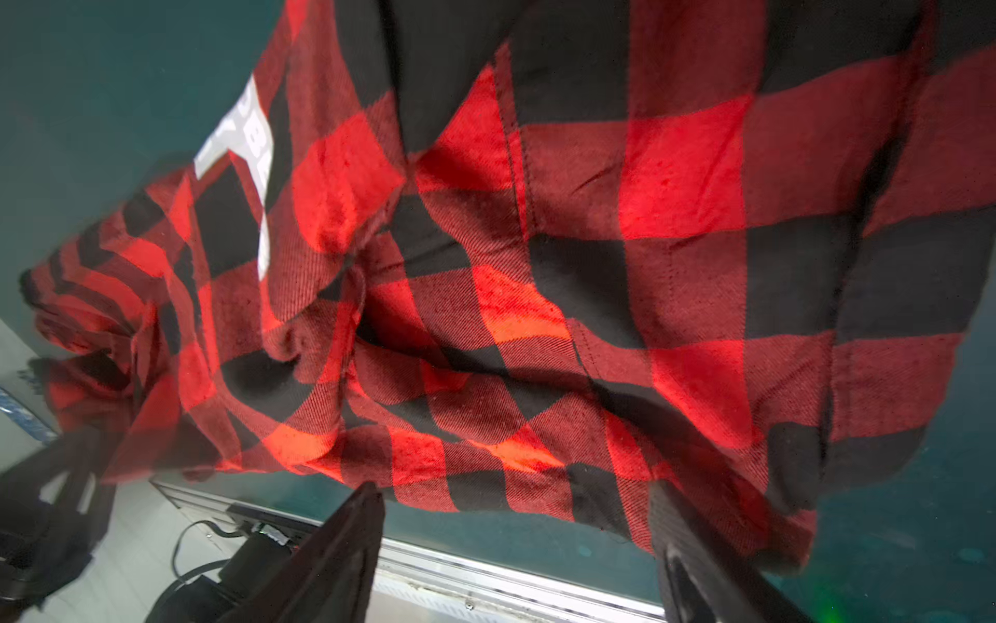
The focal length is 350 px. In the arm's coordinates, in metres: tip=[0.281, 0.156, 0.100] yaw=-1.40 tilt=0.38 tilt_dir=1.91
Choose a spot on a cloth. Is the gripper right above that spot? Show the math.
Cloth: at (541, 256)
Spot straight below the gripper: (563, 336)
Error right in the picture ≈ -0.011 m
Error up in the picture ≈ 0.036 m
Picture right, in the arm's axes = (cos(yaw), sin(yaw)) = (cos(-1.40), sin(-1.40)) = (0.170, -0.985)
Picture up, in the arm's axes = (-sin(yaw), cos(yaw)) = (0.985, 0.170)
Move = error right · picture right + error up · picture up = -0.011 · (0.170, -0.985) + 0.036 · (0.985, 0.170) = (0.034, 0.017) m
New position = tip + move = (0.281, 0.156) + (0.034, 0.017) = (0.315, 0.173) m
Distance to move = √(0.034² + 0.017²) = 0.038 m
Lined up (within 0.02 m)? 0.038 ≥ 0.02, so no
